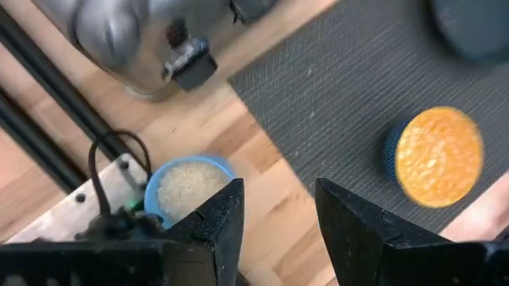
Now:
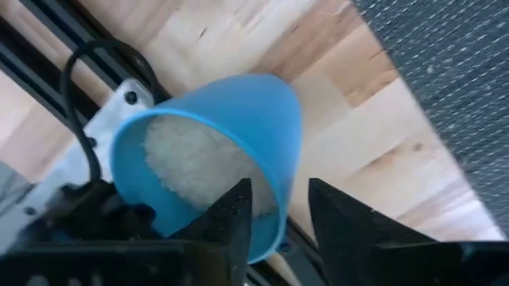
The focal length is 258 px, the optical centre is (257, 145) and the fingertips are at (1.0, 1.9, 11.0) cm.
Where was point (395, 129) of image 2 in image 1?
[284, 186]
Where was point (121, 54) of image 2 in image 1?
[120, 140]
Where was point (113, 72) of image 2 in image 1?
[114, 150]
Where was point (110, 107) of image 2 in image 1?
[106, 172]
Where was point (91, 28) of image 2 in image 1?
[104, 124]
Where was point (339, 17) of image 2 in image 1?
[249, 127]
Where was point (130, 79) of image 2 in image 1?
[125, 154]
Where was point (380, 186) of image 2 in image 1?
[281, 223]
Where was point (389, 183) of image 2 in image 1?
[285, 221]
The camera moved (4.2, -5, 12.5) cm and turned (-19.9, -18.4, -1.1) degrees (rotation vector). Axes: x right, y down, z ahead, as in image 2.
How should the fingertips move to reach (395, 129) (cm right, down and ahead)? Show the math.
In image 1: (284, 186)
Lens distortion: small
Without the rotation = (284, 186) rotated by (19.9, 18.4, 1.1) degrees = (375, 96)
Shift in y = 96 − 129 = -33 px
Pixels from centre = 96 − 145 = -49 px
Depth = (focal length × move down − pixels from centre × move ahead) ÷ shift = (258 × (-5) − (-49) × 12.5) ÷ (-33) = (-1290 − (-612.5)) ÷ (-33) = -677.5 ÷ (-33) = 20.5 cm
Right of the camera = (x − centre x) × depth ÷ focal length = (395 − 257) × 20.5 ÷ 258 = 11.0 cm
Down from the camera = (y − centre y) × depth ÷ focal length = (129 − 145) × 20.5 ÷ 258 = -1.3 cm
From the fingertips = (right, down, depth) − fingertips = (11.0, -1.3, 20.5) − (1.0, 1.9, 11.0) = (10.0, -3.2, 9.5) cm
Between the fingers? no
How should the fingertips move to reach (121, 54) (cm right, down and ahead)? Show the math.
In image 1: (120, 140)
Lens distortion: small
Without the rotation = (120, 140) rotated by (19.9, 18.4, 1.1) degrees = (210, 49)
Shift in x = 210 − 121 = 89 px
Pixels from centre = 210 − 257 = -47 px
Depth = (focal length × move right − pixels from centre × move ahead) ÷ shift = (258 × 4.2 − (-47) × 12.5) ÷ 89 = (1083.6 − (-587.5)) ÷ 89 = 1671.1 ÷ 89 = 18.8 cm
Right of the camera = (x − centre x) × depth ÷ focal length = (121 − 257) × 18.8 ÷ 258 = -9.9 cm
Down from the camera = (y − centre y) × depth ÷ focal length = (54 − 145) × 18.8 ÷ 258 = -6.6 cm
From the fingertips = (right, down, depth) − fingertips = (-9.9, -6.6, 18.8) − (1.0, 1.9, 11.0) = (-10.9, -8.5, 7.8) cm
Between the fingers? no
